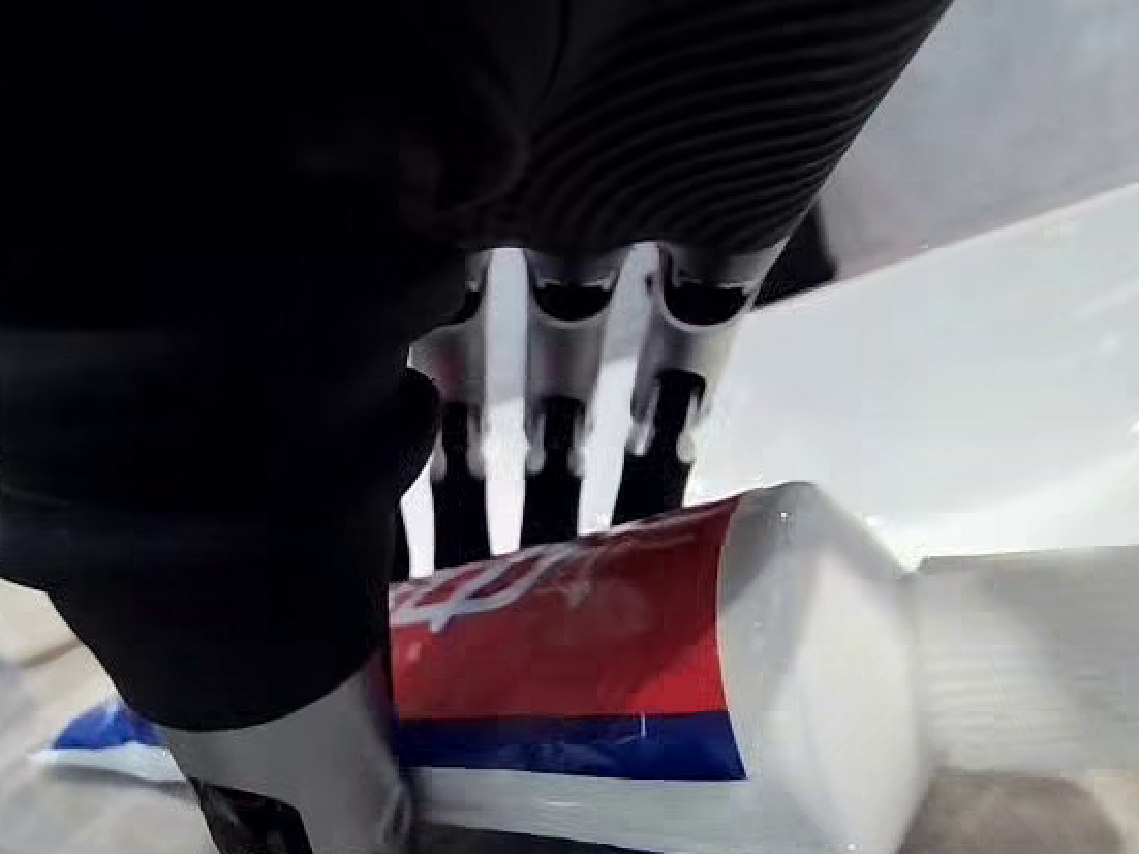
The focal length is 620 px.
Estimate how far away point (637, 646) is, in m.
0.069
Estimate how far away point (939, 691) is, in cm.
6.4
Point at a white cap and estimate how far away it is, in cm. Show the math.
Location: (1057, 654)
Endpoints: (1051, 553), (1064, 769)
Size in pixels = √((1064 − 1051)² + (769 − 553)²) = 216 px
True size ≈ 2.1 cm
Distance = focal length × true size ÷ size in pixels = 620 × 2.1 ÷ 216 = 6.0 cm
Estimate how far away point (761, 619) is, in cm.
6.3
